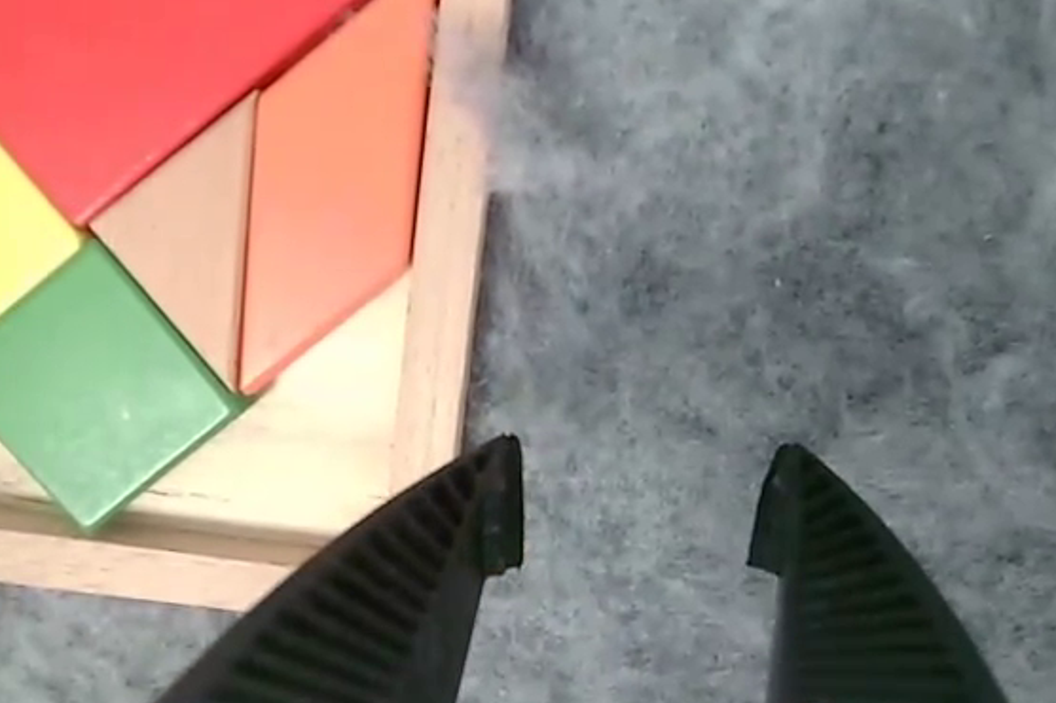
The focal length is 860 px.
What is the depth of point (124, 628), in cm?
16.6
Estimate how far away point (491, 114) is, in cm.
14.6
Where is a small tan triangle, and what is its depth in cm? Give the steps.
Location: (182, 245)
Edge pixels: (91, 227), (244, 238)
Size in pixels = √((244 - 91)² + (238 - 227)²) = 153 px
Actual size ≈ 2.6 cm
Distance = focal length × actual size / size in pixels = 860 × 2.6 / 153 = 14.6 cm
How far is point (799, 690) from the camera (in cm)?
8.3
